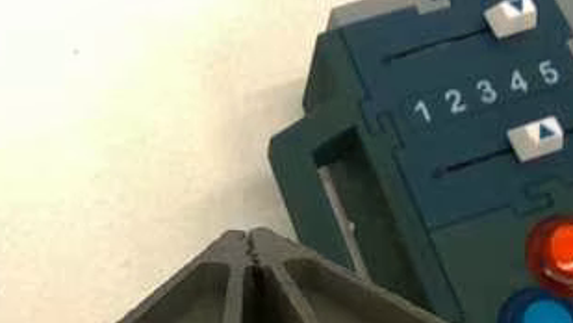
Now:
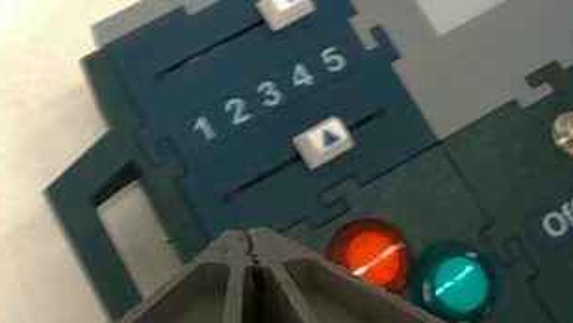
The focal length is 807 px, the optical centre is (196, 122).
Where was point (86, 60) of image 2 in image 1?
[320, 36]
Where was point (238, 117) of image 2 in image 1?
[455, 107]
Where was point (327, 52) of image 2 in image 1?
[544, 65]
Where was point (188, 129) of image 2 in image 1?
[408, 108]
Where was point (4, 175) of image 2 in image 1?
[203, 150]
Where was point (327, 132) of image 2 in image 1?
[543, 127]
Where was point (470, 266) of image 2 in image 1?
out of view
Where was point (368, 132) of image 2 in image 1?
out of view
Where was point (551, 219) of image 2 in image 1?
out of view
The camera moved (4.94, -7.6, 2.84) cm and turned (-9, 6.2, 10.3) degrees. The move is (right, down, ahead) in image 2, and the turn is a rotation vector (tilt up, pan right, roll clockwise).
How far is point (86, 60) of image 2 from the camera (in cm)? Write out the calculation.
In image 1: (320, 36)
Lens distortion: small
Corrected for the turn = (320, 36) rotated by (9, -6.2, -10.3) degrees = (205, -107)
Shift in y = -107 − 60 = -167 px
Pixels from centre = -107 − 122 = -229 px
Depth = (focal length × move down − pixels from centre × move ahead) ÷ shift = (807 × (-7.6) − (-229) × 2.84) ÷ (-167) = (-6133.2 − (-650.36)) ÷ (-167) = -5482.84 ÷ (-167) = 32.8 cm
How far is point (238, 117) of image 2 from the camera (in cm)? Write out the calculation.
In image 1: (455, 107)
Lens distortion: small
Corrected for the turn = (455, 107) rotated by (9, -6.2, -10.3) degrees = (348, -57)
Shift in y = -57 − 117 = -174 px
Pixels from centre = -57 − 122 = -179 px
Depth = (focal length × move down − pixels from centre × move ahead) ÷ shift = (807 × (-7.6) − (-179) × 2.84) ÷ (-174) = (-6133.2 − (-508.36)) ÷ (-174) = -5624.84 ÷ (-174) = 32.3 cm
